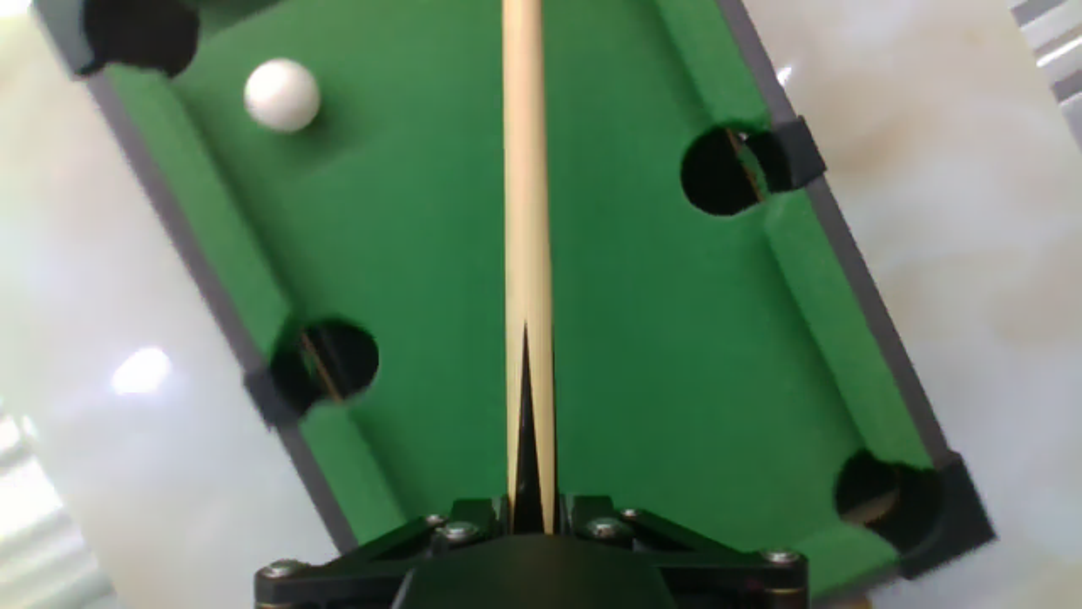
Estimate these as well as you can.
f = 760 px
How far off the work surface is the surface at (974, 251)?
0 millimetres.
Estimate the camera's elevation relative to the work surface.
358 millimetres.
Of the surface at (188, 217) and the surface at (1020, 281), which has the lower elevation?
The surface at (1020, 281).
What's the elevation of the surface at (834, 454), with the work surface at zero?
57 millimetres.
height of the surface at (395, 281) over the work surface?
54 millimetres.
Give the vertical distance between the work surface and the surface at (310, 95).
67 millimetres.
